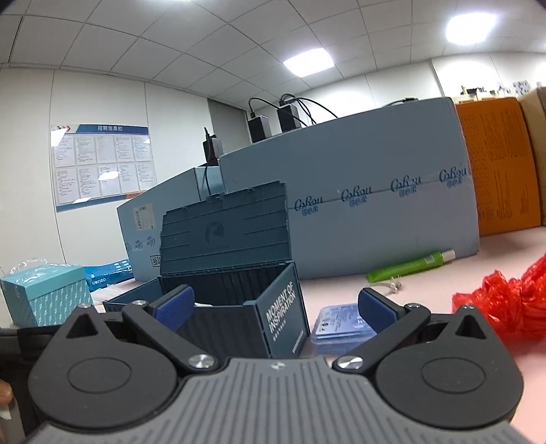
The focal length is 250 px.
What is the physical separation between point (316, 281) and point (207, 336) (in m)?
0.283

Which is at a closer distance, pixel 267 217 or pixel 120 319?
pixel 120 319

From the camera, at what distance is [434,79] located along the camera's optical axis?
9.076ft

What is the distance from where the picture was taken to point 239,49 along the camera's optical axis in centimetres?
221.0

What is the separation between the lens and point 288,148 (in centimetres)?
42.8

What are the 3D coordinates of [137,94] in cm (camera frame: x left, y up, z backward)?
(150.8, 142.8, -217.5)

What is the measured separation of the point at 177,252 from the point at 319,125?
0.298m

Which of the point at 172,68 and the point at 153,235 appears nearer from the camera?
the point at 153,235

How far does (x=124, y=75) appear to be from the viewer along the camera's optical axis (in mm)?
1951

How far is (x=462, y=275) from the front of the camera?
284mm

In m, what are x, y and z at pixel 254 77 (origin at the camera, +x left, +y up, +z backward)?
(0.297, 1.990, -2.953)

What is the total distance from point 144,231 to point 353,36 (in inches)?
116.27

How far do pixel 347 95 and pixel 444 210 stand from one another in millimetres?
3816

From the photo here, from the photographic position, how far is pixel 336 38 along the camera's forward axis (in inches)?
88.49

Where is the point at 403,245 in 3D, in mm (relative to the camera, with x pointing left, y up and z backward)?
(-205, -29, -375)

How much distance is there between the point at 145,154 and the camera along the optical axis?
7.488 feet

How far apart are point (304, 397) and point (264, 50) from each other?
119.86 inches

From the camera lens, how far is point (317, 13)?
1751 millimetres

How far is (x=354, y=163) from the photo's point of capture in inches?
15.21

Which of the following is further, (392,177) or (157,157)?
(157,157)

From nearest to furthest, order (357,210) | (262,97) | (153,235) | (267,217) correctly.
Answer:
(267,217), (357,210), (153,235), (262,97)

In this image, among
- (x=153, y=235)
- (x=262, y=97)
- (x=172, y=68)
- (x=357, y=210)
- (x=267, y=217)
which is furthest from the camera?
(x=262, y=97)

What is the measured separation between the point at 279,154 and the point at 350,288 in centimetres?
25.5
